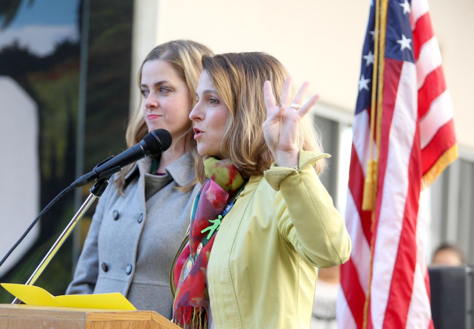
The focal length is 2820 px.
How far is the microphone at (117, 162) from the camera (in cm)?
556.9
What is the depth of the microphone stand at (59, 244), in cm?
557.2
